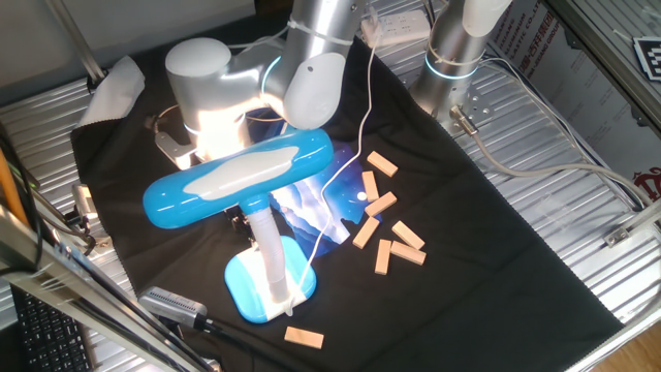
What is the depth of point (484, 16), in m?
0.922
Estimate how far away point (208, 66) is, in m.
0.676
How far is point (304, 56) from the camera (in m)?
0.664
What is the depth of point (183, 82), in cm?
68.9
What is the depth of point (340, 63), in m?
0.685
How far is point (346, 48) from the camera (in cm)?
67.8
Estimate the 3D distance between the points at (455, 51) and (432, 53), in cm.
6.7
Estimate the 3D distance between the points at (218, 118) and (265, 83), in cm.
9.4
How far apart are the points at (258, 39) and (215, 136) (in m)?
0.168
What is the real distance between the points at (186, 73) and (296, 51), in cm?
16.1
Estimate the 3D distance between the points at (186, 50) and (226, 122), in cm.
13.4
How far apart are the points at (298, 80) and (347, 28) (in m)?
0.097
